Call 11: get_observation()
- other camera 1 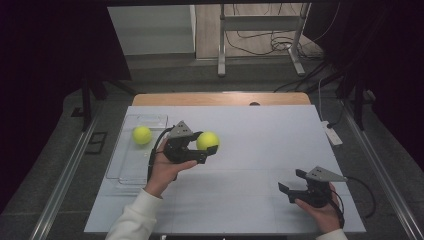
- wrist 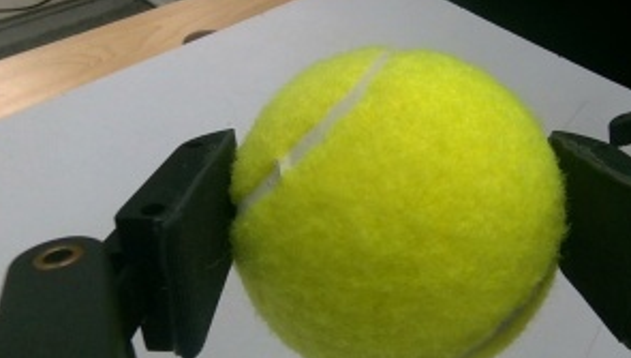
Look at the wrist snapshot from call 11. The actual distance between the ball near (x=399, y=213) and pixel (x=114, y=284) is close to 1.8 inches.
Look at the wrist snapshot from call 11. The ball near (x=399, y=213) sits 3.0 inches from the camera.
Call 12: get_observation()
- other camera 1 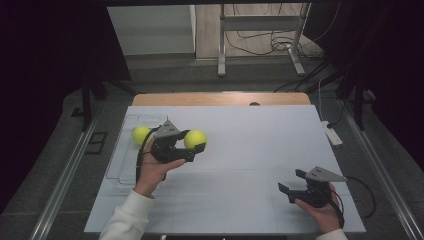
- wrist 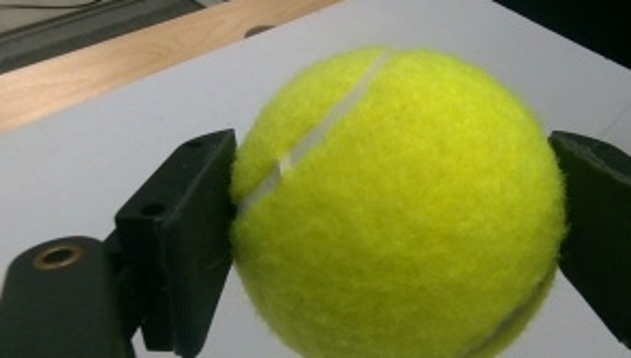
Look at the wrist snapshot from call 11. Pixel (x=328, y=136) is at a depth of 3.2 inches.
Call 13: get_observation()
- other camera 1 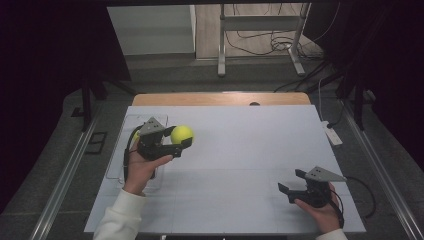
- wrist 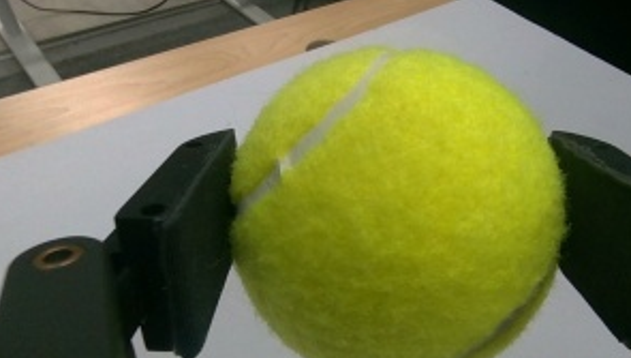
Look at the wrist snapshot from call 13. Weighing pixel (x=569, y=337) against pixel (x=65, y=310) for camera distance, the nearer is pixel (x=65, y=310).
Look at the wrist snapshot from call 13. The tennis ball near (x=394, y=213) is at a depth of 3.0 inches.
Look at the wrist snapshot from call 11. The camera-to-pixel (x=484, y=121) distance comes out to 3.2 inches.
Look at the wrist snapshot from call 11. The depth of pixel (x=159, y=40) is 18.8 inches.
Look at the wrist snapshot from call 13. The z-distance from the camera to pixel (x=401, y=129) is 3.1 inches.
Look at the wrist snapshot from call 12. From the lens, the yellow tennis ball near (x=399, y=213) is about 3.0 inches away.
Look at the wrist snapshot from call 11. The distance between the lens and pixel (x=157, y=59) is 16.3 inches.
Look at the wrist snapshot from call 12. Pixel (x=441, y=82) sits 3.3 inches from the camera.
